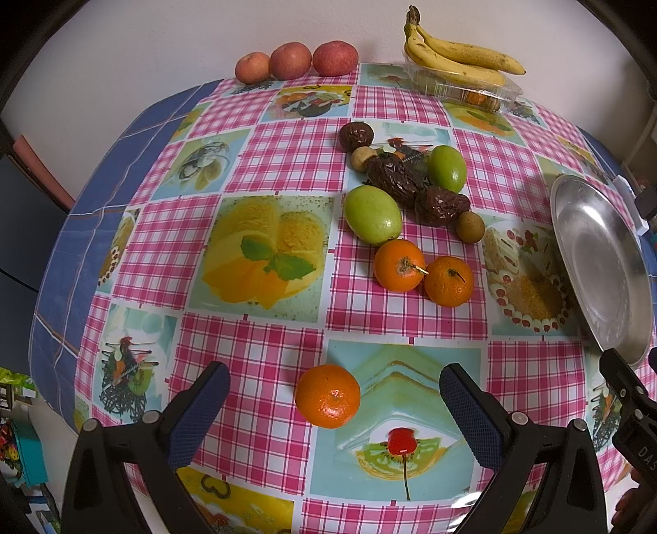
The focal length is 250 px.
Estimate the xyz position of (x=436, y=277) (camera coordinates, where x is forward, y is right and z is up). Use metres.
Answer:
(0.157, 0.069, 0.007)

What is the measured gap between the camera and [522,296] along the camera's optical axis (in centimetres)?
17.1

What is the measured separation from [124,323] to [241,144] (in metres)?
0.245

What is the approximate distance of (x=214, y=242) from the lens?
21.1 cm

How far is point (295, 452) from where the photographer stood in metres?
0.145

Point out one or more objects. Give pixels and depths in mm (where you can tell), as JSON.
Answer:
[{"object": "plate", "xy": [595, 263]}, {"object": "lone tangerine", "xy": [328, 397], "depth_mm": 132}]

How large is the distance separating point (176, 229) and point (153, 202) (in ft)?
0.248

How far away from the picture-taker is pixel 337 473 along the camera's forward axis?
0.137 m

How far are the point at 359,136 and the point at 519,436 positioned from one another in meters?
0.252

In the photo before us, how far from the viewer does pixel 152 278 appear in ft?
0.672

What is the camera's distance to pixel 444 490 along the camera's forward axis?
0.123 m

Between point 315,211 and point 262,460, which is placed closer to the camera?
point 262,460

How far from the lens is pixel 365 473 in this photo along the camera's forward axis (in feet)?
0.446

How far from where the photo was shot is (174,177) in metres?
0.256

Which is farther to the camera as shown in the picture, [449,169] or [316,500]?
[449,169]

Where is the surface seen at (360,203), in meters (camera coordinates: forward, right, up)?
(0.172, 0.020, 0.060)

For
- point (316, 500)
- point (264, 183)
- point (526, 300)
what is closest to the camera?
point (316, 500)
